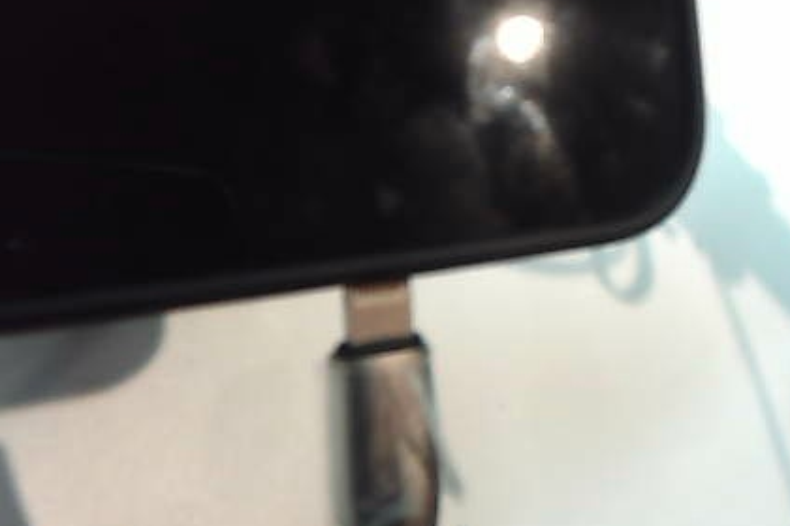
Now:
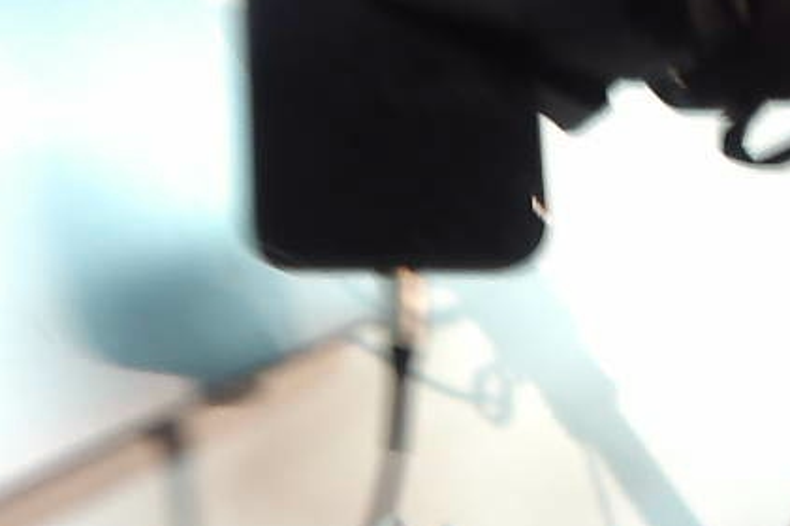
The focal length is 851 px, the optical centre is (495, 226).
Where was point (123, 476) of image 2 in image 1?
hidden
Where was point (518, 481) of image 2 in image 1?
[723, 235]
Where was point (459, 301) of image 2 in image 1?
hidden
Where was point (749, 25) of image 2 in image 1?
out of view
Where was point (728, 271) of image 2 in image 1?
out of view
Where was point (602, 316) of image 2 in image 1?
out of view
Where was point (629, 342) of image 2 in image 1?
out of view
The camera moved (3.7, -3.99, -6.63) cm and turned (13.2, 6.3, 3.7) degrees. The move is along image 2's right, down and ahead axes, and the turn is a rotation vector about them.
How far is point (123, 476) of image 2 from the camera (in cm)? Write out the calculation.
Same point in image 1: hidden, so can't triangulate
Estimated depth ≈ 24.4 cm
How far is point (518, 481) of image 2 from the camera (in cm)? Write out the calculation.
Same point in image 1: (723, 235)
Lens distortion: small
Without the rotation = (723, 235) rotated by (-13.2, -6.3, -3.7) degrees = (636, 421)
Shift in x = 636 - 518 = 118 px
Pixels from centre = 636 - 495 = 141 px
Depth = (focal length * move right - pixels from centre * move ahead) / shift = (851 * 3.7 - 141 * (-6.63)) / 118 = (3148.7 - (-934.83)) / 118 = 4083.53 / 118 = 34.6 cm
